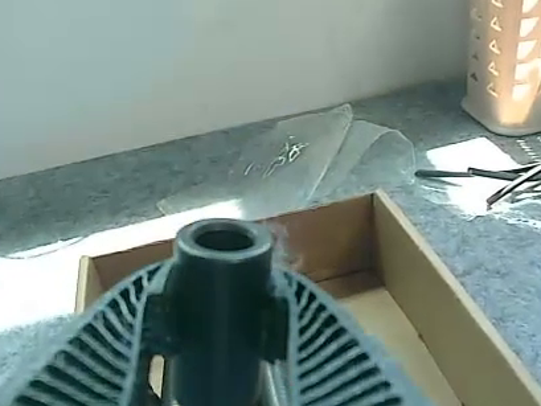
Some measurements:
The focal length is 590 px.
the sleeve at pixel (221, 303) distance from viewpoint: 0.112 m
pixel (266, 70) vs pixel (8, 240) closest: pixel (8, 240)
distance camera to pixel (113, 357): 0.096 m
farther one between pixel (533, 345) and pixel (154, 183): pixel (154, 183)
estimated 3D distance, pixel (266, 70) to the sleeve at pixel (221, 303): 0.391 m
